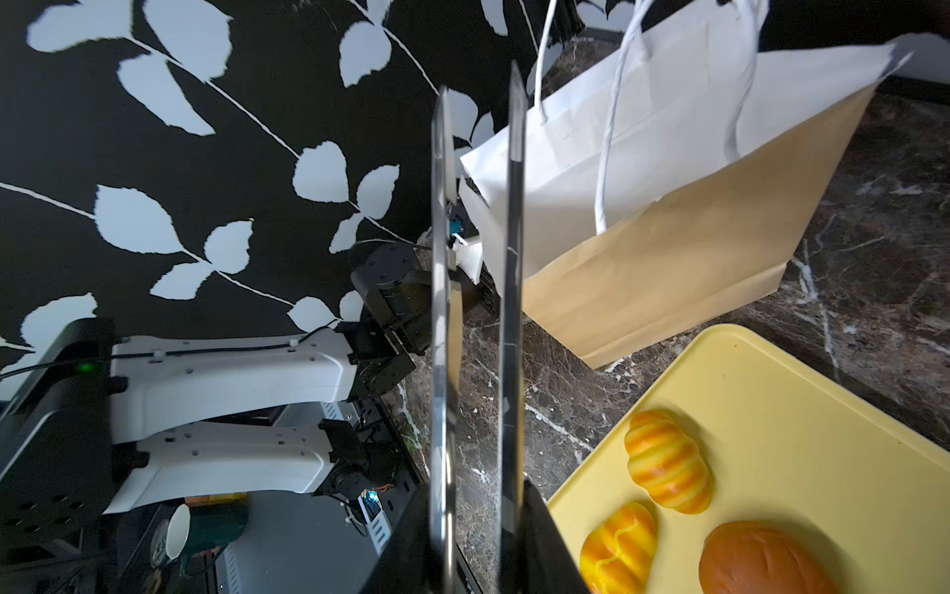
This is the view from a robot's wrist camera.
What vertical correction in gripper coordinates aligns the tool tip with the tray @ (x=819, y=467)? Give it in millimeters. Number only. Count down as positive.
+167
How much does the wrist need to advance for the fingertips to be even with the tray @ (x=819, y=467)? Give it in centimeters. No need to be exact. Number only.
15
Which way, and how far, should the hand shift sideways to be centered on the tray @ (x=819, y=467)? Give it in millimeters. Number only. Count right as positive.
+313
